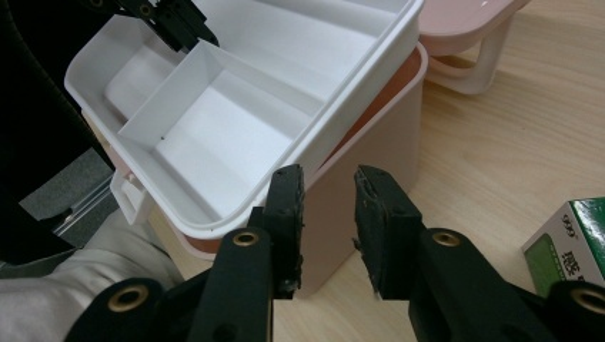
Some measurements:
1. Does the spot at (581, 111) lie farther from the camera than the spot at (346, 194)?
Yes
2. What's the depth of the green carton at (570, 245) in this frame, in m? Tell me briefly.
Somewhere near 0.153 m.
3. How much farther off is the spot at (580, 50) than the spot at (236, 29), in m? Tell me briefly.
Estimated 0.064 m.
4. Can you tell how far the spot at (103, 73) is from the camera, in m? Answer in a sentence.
The depth is 0.242 m.
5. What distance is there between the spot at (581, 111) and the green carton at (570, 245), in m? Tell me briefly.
Around 0.157 m, point to point.
